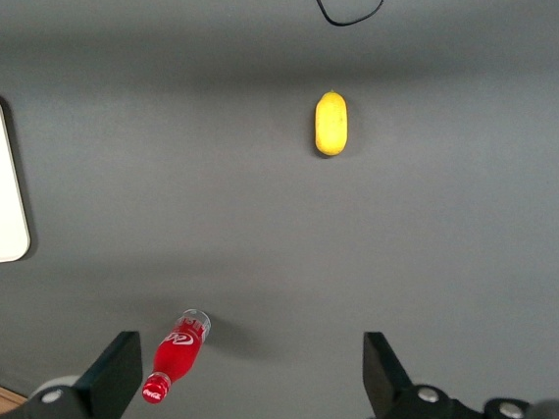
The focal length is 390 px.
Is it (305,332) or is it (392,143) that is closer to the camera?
(392,143)

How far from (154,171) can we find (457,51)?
0.459m

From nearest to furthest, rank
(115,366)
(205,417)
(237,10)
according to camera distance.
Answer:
(115,366) < (237,10) < (205,417)

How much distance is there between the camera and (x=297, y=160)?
22.26 inches

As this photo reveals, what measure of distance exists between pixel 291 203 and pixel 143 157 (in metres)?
0.228

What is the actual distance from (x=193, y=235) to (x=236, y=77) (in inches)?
9.49

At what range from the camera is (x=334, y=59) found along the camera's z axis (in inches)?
21.44

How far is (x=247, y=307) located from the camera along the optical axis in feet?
1.980

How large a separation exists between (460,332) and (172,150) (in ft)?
1.697

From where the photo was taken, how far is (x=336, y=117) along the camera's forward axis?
1.657 feet

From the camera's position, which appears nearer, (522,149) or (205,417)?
(522,149)

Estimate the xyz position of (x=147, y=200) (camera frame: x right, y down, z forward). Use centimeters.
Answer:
(-19.7, -1.3, 57.8)

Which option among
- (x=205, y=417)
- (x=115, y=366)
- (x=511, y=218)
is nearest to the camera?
(x=115, y=366)

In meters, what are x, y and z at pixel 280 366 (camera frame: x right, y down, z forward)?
(0.002, 0.249, 0.619)

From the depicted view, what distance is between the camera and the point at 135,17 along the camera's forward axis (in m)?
0.535

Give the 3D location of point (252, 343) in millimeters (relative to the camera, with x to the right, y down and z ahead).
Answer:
(-42, 211, 612)

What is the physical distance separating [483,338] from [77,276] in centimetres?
63.5

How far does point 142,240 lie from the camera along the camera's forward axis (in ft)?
1.929

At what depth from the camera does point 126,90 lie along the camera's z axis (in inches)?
21.82

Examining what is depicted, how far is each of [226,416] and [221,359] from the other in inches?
3.91

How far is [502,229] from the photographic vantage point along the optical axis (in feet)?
1.905

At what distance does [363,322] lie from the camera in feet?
2.007

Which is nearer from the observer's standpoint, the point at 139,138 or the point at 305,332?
the point at 139,138
